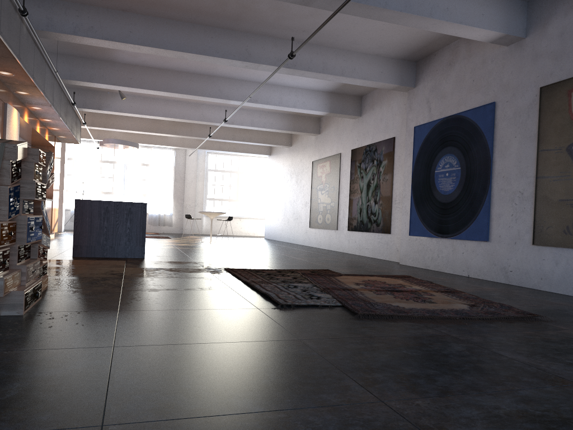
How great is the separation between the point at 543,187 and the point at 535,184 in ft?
0.46

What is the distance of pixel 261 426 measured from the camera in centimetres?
179

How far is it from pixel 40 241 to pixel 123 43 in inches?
180

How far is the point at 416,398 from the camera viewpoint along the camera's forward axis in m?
2.16

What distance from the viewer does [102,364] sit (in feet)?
8.03

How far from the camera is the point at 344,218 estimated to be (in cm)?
1319

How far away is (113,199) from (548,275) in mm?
18881

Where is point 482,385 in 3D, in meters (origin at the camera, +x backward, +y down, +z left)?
(-2.39, 0.77, -0.84)

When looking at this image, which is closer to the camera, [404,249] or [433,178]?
[433,178]

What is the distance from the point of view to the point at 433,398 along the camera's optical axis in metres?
2.17

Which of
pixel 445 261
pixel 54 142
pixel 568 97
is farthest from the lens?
pixel 54 142

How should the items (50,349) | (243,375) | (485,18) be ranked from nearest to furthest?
(243,375) < (50,349) < (485,18)

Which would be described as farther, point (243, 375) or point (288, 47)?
point (288, 47)

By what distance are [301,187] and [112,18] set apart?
31.1 feet

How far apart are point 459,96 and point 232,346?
6.83 meters

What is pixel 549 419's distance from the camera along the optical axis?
78.4 inches

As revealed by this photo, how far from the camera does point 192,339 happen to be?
3.04 metres

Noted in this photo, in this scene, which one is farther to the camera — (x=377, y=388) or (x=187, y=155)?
(x=187, y=155)

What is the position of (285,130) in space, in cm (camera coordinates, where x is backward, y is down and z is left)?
(-1484, -286, 68)

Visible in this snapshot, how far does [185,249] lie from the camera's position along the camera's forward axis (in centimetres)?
1144

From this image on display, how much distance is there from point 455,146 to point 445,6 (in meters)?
2.50

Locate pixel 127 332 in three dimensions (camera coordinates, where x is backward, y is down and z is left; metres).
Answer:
(-3.12, 0.67, 1.13)

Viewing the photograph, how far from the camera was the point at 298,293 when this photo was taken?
501 centimetres
